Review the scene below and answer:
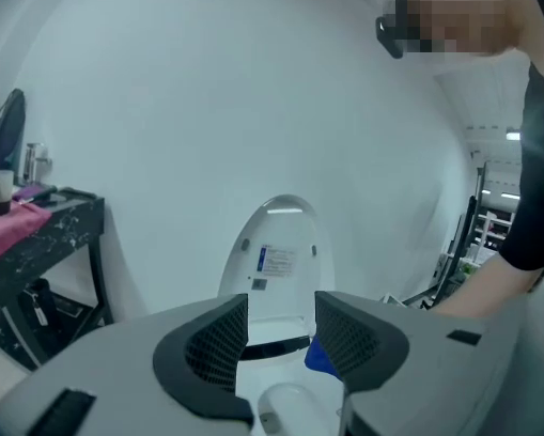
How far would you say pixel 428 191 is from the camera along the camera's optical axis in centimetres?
74.9

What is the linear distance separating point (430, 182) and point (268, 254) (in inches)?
42.99

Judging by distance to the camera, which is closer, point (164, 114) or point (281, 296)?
point (164, 114)

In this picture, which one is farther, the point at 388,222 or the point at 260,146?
the point at 388,222

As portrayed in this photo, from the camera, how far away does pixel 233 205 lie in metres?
0.497

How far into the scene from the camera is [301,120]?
0.499 metres

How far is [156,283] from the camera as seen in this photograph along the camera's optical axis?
0.483 metres

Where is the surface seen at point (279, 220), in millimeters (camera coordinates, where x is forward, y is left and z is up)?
(551, -25, -9)

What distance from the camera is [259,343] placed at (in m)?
0.476

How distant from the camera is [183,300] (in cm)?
51.1

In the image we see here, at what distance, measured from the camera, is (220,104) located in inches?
17.28

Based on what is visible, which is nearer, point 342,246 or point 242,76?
point 242,76

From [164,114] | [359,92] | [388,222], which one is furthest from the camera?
[388,222]

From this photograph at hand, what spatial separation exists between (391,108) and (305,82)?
488 mm

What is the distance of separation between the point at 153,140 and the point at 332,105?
0.642 meters

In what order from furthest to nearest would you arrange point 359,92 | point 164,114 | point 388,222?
point 388,222 > point 359,92 > point 164,114

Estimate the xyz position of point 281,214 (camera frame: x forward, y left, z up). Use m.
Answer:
(0.550, -0.033, 0.013)

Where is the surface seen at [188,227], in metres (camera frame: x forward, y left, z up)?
(0.479, 0.260, -0.029)

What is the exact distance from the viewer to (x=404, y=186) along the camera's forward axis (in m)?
0.674

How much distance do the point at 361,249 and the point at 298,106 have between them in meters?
0.647

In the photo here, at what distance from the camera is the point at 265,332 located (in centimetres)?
52.2

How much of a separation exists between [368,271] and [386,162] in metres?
0.541

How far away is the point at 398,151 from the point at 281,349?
100.1 cm
